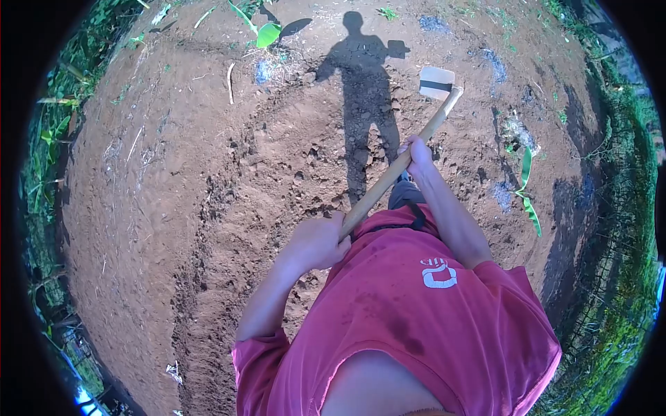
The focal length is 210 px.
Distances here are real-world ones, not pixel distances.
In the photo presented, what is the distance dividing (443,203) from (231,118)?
1616mm

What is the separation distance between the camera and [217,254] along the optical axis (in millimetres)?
1332

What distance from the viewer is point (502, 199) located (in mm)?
1374

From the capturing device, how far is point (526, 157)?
3.466ft

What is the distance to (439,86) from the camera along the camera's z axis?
0.783 meters

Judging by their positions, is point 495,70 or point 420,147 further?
point 495,70

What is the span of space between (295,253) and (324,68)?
4.623ft

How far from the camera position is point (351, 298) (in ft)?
0.838

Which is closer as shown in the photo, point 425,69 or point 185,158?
point 425,69

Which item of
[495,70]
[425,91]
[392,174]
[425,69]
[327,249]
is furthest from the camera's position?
[495,70]

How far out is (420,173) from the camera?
0.479 m

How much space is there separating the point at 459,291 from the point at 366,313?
112 millimetres

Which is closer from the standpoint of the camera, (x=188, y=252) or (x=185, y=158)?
(x=185, y=158)

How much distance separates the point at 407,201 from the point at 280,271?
465 mm

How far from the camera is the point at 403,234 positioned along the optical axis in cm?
41.4

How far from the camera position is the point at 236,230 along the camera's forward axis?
53.35 inches

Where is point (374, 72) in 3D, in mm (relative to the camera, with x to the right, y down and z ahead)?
(219, -1065, 1354)

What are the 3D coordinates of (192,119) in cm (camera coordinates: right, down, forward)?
(-120.2, -73.2, 123.5)

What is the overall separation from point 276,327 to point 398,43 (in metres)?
1.910

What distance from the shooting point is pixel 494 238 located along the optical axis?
143.6cm

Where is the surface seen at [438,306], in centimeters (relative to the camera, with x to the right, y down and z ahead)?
(10.0, 10.0, 19.7)

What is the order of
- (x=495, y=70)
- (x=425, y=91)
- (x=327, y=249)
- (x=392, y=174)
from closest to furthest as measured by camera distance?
1. (x=327, y=249)
2. (x=392, y=174)
3. (x=425, y=91)
4. (x=495, y=70)

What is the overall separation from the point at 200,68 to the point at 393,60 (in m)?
1.591
